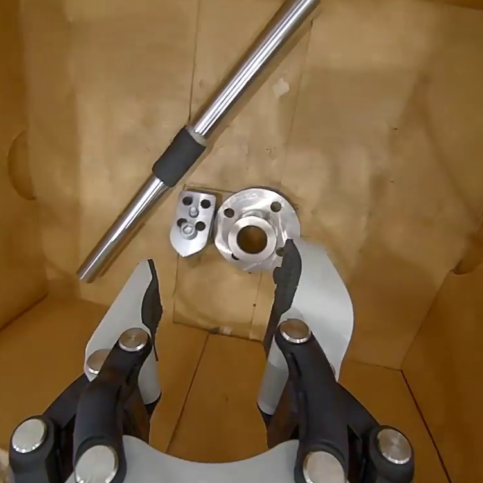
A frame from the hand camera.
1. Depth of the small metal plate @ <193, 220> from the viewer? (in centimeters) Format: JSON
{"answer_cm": 19.3}
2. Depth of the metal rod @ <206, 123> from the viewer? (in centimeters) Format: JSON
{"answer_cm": 17.3}
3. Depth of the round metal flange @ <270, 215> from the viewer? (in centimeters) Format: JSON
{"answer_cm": 18.7}
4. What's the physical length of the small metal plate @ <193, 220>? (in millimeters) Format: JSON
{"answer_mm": 43}
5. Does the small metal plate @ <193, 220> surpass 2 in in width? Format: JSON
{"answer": false}
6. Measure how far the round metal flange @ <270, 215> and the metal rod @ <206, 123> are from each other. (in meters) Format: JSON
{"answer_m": 0.065}
